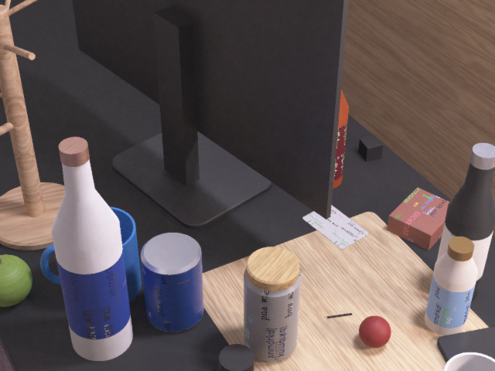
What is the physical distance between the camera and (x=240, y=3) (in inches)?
41.92

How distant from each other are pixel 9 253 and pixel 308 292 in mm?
420

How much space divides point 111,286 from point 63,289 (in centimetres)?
5.9

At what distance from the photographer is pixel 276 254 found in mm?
1013

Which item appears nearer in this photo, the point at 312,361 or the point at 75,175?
the point at 75,175

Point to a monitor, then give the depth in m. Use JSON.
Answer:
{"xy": [227, 95], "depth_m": 1.172}

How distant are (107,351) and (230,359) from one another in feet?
0.51

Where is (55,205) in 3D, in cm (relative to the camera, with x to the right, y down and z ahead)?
(-28.1, 3.0, 127.2)

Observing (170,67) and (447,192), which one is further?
(447,192)

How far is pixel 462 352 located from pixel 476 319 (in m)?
0.07

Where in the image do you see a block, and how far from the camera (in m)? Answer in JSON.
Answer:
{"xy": [370, 148], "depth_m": 1.364}

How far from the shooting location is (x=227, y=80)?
1.16 meters

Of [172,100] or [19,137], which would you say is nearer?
[19,137]

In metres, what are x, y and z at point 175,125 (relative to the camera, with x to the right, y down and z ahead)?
(-0.104, -0.087, 1.260)

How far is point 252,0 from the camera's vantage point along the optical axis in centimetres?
104.4

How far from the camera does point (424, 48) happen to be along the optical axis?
1.47 metres

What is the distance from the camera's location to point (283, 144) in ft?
3.68

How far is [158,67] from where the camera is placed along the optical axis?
1226 mm

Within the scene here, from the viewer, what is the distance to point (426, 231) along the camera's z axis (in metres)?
1.21
